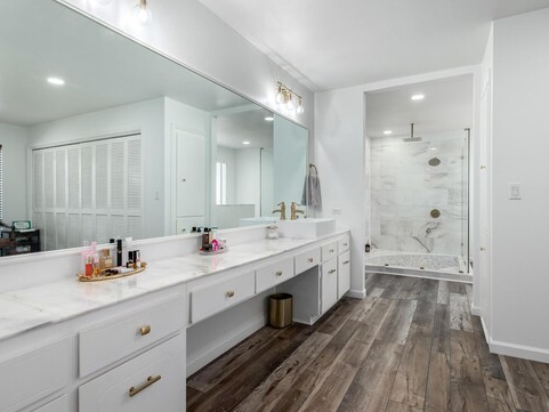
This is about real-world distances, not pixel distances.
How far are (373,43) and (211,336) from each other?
2.64 meters

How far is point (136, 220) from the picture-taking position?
5.55ft

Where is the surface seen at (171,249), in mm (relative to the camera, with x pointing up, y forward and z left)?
(-262, 1919, 619)

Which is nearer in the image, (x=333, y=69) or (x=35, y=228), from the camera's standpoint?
(x=35, y=228)

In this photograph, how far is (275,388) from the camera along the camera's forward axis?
73.9 inches

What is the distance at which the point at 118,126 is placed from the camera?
1.61m

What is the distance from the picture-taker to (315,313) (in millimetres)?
2832

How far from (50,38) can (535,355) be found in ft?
11.1

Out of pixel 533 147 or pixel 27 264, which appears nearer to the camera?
pixel 27 264

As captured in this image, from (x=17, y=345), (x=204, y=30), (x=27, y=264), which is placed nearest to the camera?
(x=17, y=345)

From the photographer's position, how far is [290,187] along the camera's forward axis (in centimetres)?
344

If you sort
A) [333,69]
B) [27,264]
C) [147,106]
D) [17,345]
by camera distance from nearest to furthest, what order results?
[17,345] < [27,264] < [147,106] < [333,69]

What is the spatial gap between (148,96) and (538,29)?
2647 mm

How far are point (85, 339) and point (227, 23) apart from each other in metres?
2.21

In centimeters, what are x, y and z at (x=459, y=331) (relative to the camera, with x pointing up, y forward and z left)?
(-108, 270, -160)

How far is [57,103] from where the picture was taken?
138 centimetres

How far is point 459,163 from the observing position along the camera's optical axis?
18.3 ft

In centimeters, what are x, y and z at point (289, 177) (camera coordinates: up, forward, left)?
(31, 339, -16)

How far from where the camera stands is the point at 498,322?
90.8 inches

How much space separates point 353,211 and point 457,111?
2.47m

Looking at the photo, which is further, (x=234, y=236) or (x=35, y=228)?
(x=234, y=236)

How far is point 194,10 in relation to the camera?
6.66ft

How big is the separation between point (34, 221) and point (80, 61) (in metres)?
0.75
